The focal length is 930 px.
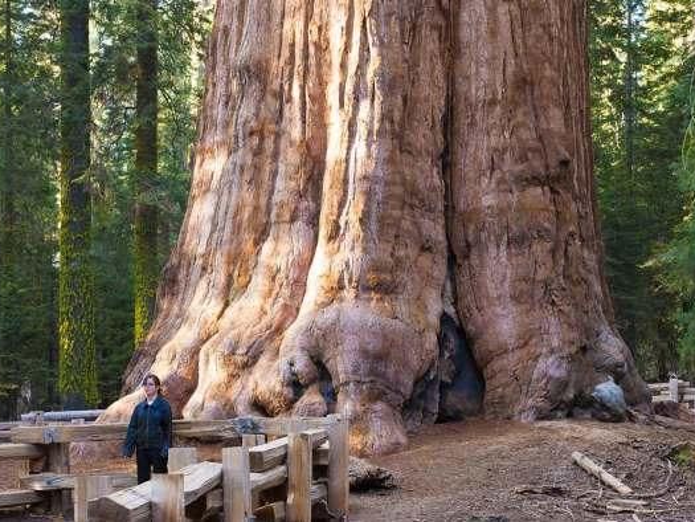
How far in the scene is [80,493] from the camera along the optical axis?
4340mm

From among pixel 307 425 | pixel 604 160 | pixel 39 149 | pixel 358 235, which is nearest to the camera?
pixel 307 425

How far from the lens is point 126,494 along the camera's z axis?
4.15m

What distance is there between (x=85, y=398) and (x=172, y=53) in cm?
779

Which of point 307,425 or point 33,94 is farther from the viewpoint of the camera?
point 33,94

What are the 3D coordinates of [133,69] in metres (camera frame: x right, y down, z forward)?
(-4.50, -4.02, 19.49)

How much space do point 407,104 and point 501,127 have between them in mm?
1401

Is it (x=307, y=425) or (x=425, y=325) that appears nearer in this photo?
(x=307, y=425)

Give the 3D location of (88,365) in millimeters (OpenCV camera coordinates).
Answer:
(-5245, 2101, 18749)

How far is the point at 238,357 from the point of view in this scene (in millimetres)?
11262

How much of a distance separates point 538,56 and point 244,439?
737cm

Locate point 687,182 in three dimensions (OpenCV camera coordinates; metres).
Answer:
(6.78, -1.57, 18.59)

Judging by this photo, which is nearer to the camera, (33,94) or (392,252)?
(392,252)

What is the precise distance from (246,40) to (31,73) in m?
10.8

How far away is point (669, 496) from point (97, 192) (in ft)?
42.0

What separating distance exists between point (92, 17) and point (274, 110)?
849 centimetres

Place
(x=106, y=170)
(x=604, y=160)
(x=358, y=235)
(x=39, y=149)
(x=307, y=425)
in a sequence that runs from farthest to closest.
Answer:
1. (x=604, y=160)
2. (x=39, y=149)
3. (x=106, y=170)
4. (x=358, y=235)
5. (x=307, y=425)

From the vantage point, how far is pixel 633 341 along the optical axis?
2838 centimetres

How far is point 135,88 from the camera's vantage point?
19803mm

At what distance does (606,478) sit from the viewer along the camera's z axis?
8938 millimetres

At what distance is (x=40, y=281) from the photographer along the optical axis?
1054 inches

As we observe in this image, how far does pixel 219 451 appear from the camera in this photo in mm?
10409

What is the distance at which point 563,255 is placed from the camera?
12520mm
